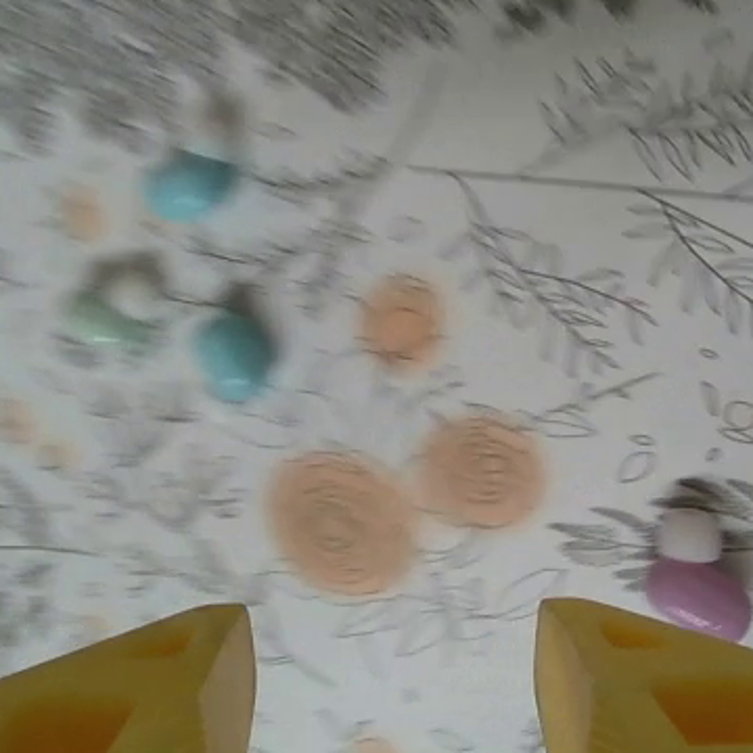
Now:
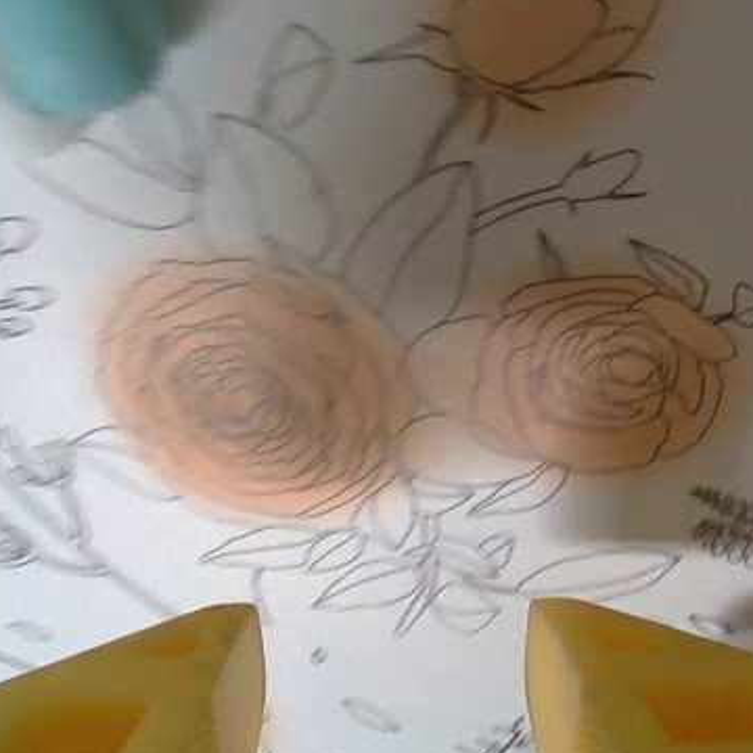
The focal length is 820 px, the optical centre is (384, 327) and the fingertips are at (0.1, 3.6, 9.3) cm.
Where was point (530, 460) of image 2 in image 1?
[469, 527]
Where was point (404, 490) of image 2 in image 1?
[420, 561]
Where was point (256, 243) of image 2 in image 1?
[321, 444]
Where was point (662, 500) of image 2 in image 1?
[538, 535]
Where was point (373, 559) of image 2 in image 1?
[419, 612]
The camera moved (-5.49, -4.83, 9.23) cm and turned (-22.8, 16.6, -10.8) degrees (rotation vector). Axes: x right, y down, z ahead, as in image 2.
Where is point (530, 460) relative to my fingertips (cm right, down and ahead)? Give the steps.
Same point in image 1: (469, 527)
Lens distortion: small
With the camera's turn undone = (469, 527) rotated by (22.8, -16.6, 10.8) degrees = (220, 185)
Disparity in x = 220 − 530 = -310 px
Pixels from centre = 220 − 384 = -164 px
Depth = (focal length × move right − pixels from centre × move ahead) / disparity = (820 × (-5.49) − (-164) × 9.23) / (-310) = (-4501.8 − (-1513.72)) / (-310) = -2988.08 / (-310) = 9.6 cm
Right of the camera = (x − centre x) × depth / focal length = (530 − 384) × 9.6 / 820 = 1.7 cm
Down from the camera = (y − centre y) × depth / focal length = (460 − 327) × 9.6 / 820 = 1.6 cm
Offset = (right, down, depth) − fingertips = (1.7, 1.6, 9.6) − (0.1, 3.6, 9.3) = (1.6, -2.0, 0.3) cm
Between the fingers? maybe
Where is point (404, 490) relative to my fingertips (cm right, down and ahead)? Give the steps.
Same point in image 1: (420, 561)
Lens distortion: small
With the camera's turn undone = (420, 561) rotated by (22.8, -16.6, 10.8) degrees = (165, 210)
Disparity in y = 210 − 490 = -280 px
Pixels from centre = 210 − 327 = -117 px
Depth = (focal length × move down − pixels from centre × move ahead) / disparity = (820 × (-4.83) − (-117) × 9.23) / (-280) = (-3960.6 − (-1079.91)) / (-280) = -2880.69 / (-280) = 10.3 cm
Right of the camera = (x − centre x) × depth / focal length = (404 − 384) × 10.3 / 820 = 0.3 cm
Down from the camera = (y − centre y) × depth / focal length = (490 − 327) × 10.3 / 820 = 2.0 cm
Offset = (right, down, depth) − fingertips = (0.3, 2.0, 10.3) − (0.1, 3.6, 9.3) = (0.2, -1.6, 1.0) cm
Between the fingers? no
